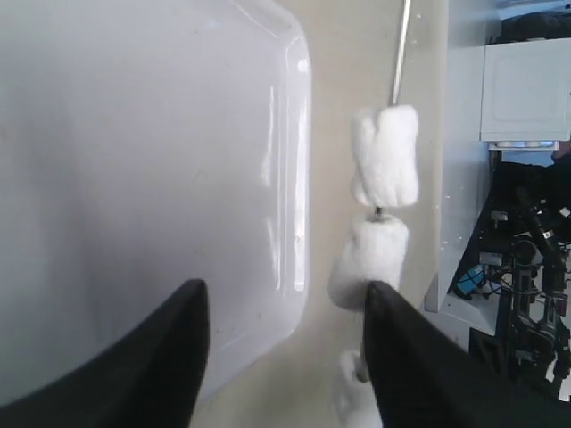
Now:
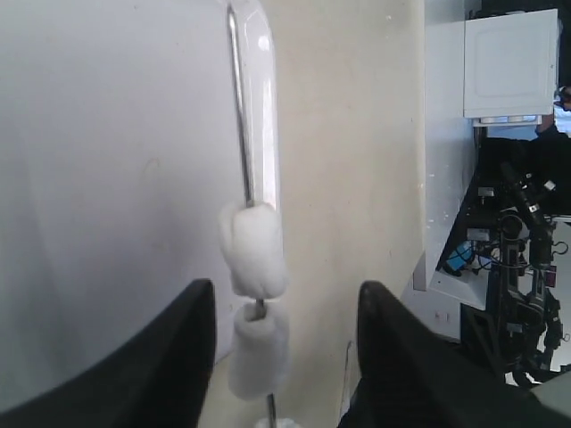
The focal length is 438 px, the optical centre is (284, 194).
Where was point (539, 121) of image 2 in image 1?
[556, 147]
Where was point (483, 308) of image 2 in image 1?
[492, 333]
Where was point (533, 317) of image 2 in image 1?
[543, 345]
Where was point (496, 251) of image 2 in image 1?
[507, 276]
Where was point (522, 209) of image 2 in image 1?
[536, 234]
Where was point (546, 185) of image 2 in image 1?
[561, 211]
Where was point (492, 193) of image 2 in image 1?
[505, 218]
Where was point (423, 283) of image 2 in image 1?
[435, 305]
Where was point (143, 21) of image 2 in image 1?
[200, 45]
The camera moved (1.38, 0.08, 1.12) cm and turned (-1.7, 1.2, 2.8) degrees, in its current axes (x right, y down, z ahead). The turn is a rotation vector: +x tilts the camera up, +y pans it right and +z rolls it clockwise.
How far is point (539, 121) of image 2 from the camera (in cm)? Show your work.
In image 1: (556, 147)
Lens distortion: small
Without the rotation = (556, 147) rotated by (1.7, -1.2, -2.8) degrees = (542, 122)
Shift in x = 542 - 539 = 3 px, too small to triangulate
Depth ≈ 140.2 cm
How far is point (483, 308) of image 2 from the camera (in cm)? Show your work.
In image 1: (492, 333)
Lens distortion: small
Without the rotation = (492, 333) rotated by (1.7, -1.2, -2.8) degrees = (485, 308)
Shift in x = 485 - 483 = 2 px, too small to triangulate
Depth ≈ 159.2 cm
